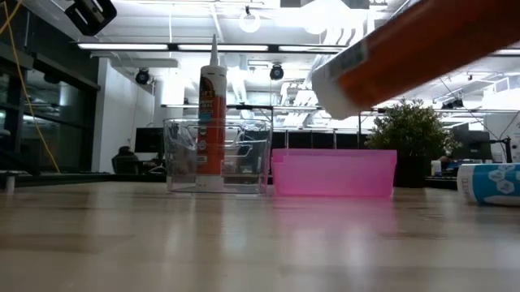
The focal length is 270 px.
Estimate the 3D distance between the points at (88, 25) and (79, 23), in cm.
1.0
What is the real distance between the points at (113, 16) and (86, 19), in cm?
3.2
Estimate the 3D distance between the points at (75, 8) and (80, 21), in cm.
2.3
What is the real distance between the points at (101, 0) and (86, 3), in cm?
2.9
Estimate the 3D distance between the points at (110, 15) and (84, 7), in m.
0.03
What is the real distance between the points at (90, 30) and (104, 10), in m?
0.05
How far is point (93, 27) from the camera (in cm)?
33.5
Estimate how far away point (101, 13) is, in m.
0.34
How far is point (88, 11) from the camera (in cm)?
33.7
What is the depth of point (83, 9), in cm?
33.3
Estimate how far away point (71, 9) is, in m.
0.31
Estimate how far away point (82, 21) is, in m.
0.32
